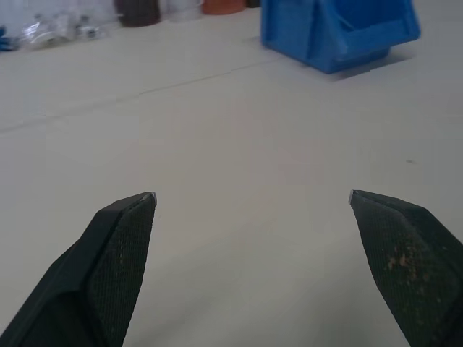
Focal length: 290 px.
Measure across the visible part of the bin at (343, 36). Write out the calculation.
Physical size ≈ 20.4 cm
Opposite edges: (261, 36), (419, 36)
Size in the image = 419 − 261 = 158 px
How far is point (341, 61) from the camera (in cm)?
31.0
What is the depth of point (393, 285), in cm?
7.6
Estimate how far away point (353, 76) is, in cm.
34.4
